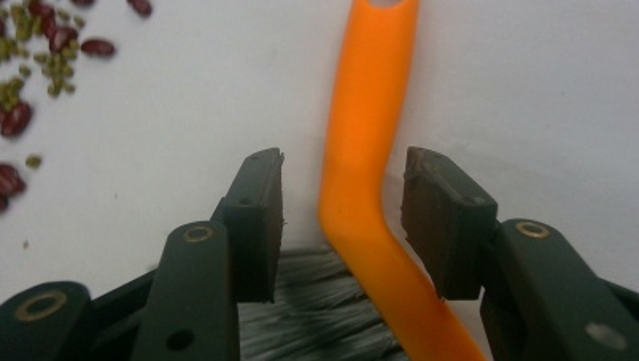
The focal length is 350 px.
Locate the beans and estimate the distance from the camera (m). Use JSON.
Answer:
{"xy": [24, 72], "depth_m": 0.152}

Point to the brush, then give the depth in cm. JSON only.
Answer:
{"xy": [364, 163], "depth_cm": 9.5}

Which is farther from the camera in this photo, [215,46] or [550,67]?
[215,46]

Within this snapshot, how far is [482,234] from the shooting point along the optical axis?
0.071 metres

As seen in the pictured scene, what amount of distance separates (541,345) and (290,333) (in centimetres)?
7.7

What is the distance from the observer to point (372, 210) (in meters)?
0.094

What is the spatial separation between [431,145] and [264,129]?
0.200ft

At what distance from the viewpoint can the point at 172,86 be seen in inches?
5.58

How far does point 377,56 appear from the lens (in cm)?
11.5

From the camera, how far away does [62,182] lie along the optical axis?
5.39 inches

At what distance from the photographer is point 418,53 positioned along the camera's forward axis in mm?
130

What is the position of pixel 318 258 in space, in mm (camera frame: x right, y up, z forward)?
(0, -26, 115)

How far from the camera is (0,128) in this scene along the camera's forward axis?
0.144 meters

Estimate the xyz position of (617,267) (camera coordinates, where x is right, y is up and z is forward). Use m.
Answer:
(0.088, -0.026, 0.102)

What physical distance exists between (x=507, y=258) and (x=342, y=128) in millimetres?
53

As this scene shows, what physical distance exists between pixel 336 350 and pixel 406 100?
0.288 feet

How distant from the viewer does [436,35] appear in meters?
0.131

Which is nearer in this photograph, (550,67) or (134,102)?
(550,67)
